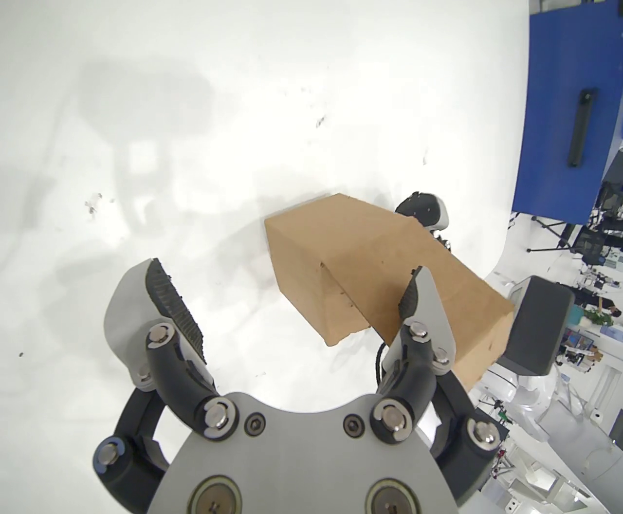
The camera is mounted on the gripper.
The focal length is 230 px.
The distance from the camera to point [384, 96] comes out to 21.7 cm.
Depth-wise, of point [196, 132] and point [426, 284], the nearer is point [426, 284].
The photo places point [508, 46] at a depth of 29.0 cm.
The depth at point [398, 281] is 13.6 cm.
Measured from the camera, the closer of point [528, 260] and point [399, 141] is point [399, 141].
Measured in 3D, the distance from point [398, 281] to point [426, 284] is 2.8 cm.
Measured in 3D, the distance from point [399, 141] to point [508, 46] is 26.1 cm.
